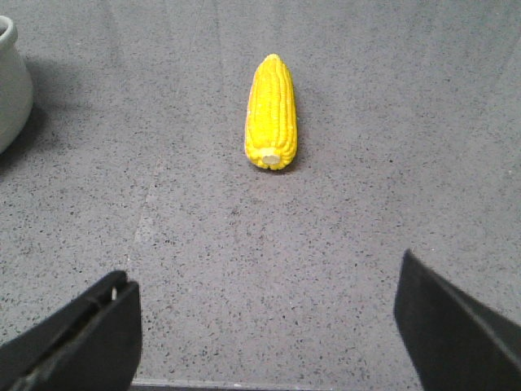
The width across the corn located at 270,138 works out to 0.047 meters.
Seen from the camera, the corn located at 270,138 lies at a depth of 0.372 meters.
